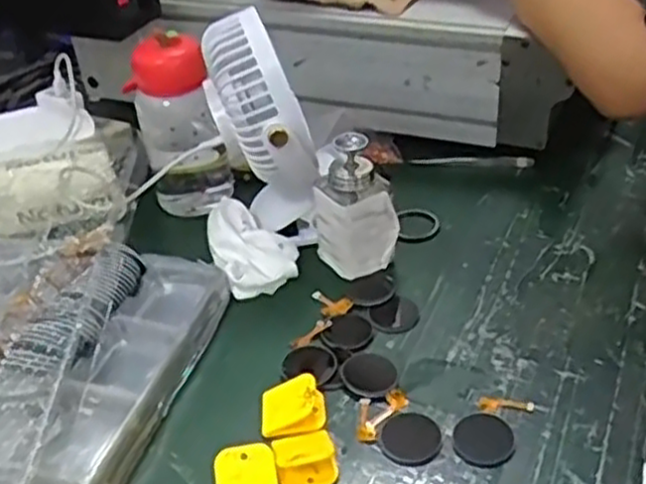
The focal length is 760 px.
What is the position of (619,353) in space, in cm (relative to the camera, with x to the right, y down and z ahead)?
(21.7, 8.2, 54.8)

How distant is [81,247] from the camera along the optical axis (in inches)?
24.04

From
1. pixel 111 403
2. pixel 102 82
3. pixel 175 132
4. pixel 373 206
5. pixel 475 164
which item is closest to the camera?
pixel 111 403

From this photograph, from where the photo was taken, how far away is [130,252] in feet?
2.03

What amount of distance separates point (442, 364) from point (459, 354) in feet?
0.06

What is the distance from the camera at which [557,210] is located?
69.3cm

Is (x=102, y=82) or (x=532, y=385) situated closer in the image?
(x=532, y=385)

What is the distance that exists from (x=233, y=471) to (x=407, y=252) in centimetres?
26.4

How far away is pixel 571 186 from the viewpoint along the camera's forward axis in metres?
0.73

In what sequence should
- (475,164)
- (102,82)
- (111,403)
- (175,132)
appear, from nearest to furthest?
(111,403)
(175,132)
(475,164)
(102,82)

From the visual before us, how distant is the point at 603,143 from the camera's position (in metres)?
0.77

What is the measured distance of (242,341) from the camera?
59.7 centimetres

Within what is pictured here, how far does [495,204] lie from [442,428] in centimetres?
28.7

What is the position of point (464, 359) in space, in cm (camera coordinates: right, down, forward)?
(10.5, 8.7, 55.9)

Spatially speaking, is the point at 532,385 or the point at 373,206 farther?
the point at 373,206

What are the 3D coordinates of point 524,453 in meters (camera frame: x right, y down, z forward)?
(0.131, 0.138, 0.488)

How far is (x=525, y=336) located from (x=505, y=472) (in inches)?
4.93

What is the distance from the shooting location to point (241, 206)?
2.246 feet

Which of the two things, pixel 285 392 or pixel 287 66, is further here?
pixel 287 66

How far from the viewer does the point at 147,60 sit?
679 mm

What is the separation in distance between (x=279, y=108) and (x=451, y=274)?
0.20 m

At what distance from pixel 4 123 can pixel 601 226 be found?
23.42 inches

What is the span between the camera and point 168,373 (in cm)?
54.9
